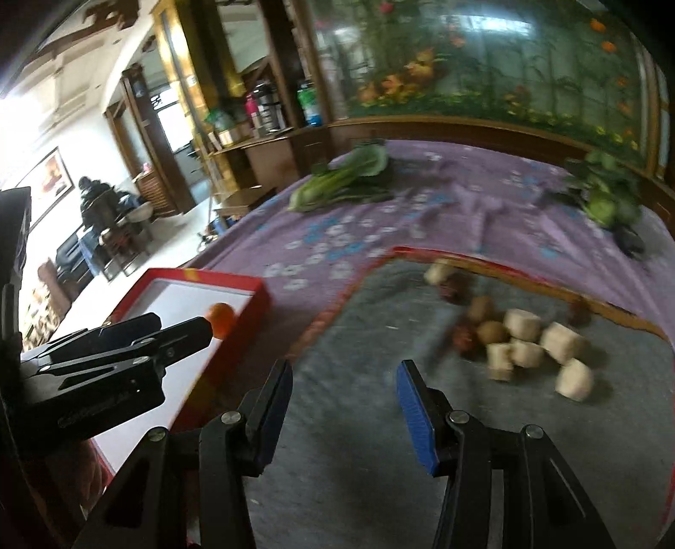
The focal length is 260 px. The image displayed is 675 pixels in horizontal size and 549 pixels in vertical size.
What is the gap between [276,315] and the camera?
26.4cm

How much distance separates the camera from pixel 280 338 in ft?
0.778

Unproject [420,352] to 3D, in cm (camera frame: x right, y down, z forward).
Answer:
(6.5, 6.0, 19.0)

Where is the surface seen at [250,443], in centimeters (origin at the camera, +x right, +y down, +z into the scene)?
(-2.6, 4.9, 6.3)

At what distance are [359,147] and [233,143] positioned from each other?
1687 millimetres

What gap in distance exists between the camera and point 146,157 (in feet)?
9.553

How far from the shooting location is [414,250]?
0.280 m

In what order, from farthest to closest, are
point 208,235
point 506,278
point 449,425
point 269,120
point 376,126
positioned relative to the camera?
point 208,235 > point 269,120 > point 376,126 > point 506,278 > point 449,425

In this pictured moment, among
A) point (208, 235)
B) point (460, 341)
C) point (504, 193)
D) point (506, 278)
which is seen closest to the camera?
point (460, 341)

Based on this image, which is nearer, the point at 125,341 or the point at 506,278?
the point at 125,341

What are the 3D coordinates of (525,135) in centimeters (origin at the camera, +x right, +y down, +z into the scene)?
(83.2, -65.7, 83.2)

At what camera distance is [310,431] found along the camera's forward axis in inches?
6.30

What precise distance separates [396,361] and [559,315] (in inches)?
6.44

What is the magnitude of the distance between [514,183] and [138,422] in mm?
659

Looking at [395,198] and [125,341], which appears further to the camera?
[395,198]

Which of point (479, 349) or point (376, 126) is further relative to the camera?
point (376, 126)

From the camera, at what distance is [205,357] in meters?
0.225

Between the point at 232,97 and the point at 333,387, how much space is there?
7.812 ft

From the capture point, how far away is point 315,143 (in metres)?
1.429

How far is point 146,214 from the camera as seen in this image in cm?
250.2

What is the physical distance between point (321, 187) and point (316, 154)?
1213 mm

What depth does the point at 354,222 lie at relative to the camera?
37.0cm

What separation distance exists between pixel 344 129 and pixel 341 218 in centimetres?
120.8
